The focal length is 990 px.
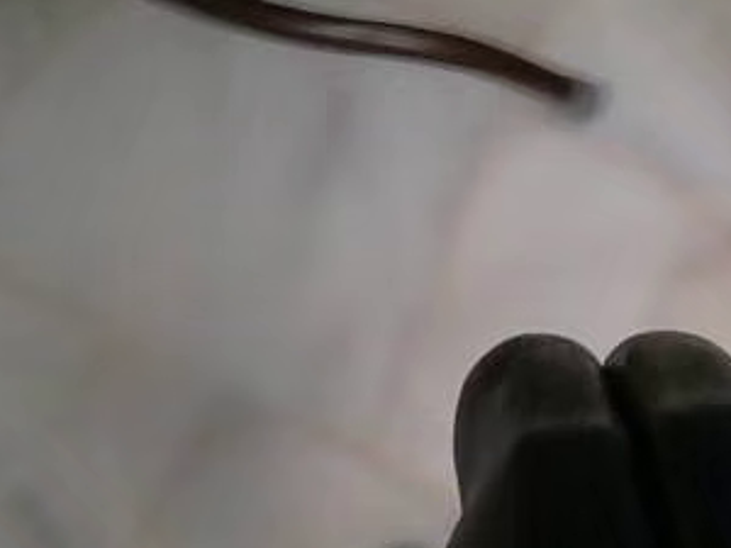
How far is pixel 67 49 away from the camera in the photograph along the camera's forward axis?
814 millimetres

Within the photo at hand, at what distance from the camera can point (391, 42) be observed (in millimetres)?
599

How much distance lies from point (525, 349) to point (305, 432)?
0.580m

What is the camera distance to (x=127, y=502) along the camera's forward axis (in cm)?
66.9

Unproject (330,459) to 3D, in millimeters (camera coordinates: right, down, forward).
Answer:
(-22, 124, 652)

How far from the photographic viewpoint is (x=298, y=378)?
2.186ft

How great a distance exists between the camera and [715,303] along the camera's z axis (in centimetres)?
62.0

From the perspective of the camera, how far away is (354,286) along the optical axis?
0.670 m

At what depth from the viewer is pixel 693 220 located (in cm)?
63.4

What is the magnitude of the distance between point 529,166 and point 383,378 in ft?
0.569

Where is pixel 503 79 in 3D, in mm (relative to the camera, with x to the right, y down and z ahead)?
(89, -123, 628)

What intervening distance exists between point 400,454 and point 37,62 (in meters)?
0.431

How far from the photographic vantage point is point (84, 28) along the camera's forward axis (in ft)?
2.669

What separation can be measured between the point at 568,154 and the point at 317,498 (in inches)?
11.20

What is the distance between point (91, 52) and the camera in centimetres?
80.5

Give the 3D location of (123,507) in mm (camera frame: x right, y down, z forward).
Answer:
(-159, 157, 669)
